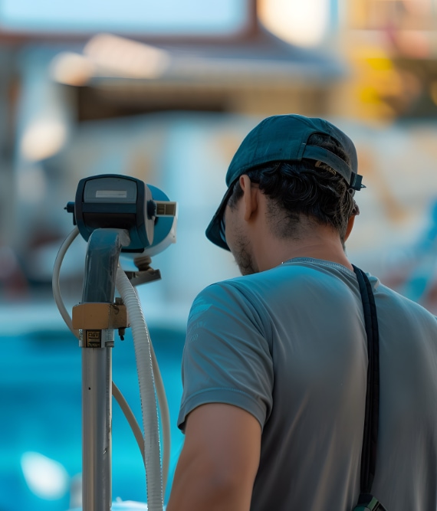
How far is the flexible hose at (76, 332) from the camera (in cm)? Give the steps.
Edge pixels: (71, 231), (144, 462)
True size ≈ 37.5 cm
Size in the image = √((144 - 71)² + (462 - 231)²) = 242 px
Focal length ≈ 2770 px
Distance from the camera = focal length · true size / size in the image = 2770 · 37.5 / 242 = 429.2 cm
